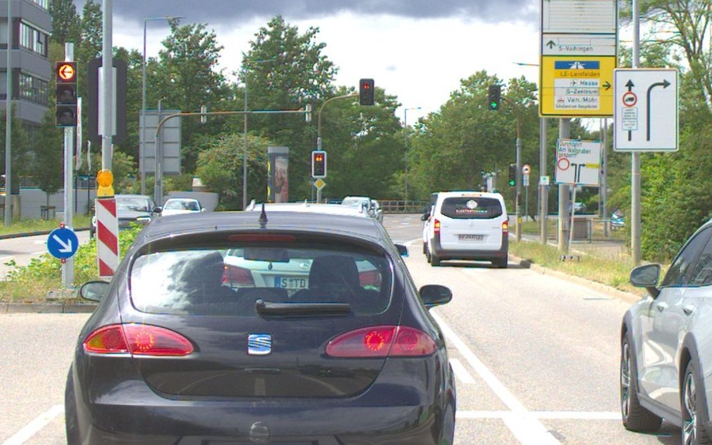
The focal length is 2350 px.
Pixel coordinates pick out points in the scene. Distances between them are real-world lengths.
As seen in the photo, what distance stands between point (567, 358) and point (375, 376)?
43.5ft

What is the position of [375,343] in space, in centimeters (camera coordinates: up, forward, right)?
(-50, 983, 8)

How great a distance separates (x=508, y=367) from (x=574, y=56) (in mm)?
46015

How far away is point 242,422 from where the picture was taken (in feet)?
31.8

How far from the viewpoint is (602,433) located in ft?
51.4

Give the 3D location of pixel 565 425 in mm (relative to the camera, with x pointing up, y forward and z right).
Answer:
(-1390, 16201, 1446)

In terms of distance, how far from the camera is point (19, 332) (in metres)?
25.9

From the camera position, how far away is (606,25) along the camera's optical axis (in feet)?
220

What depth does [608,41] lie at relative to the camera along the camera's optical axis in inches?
2641

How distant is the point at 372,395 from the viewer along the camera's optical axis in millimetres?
9730

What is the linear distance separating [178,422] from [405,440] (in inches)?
37.1

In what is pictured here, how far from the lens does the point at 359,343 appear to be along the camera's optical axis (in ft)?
32.0

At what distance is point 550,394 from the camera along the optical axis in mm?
18723

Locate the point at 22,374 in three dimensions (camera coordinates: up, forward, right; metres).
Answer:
(-1.28, 19.81, -2.82)

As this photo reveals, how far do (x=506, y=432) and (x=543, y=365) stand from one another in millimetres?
6590

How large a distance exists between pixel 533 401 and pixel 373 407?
853 centimetres

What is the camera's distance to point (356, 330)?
32.0 ft

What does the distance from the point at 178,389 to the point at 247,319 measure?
19.8 inches
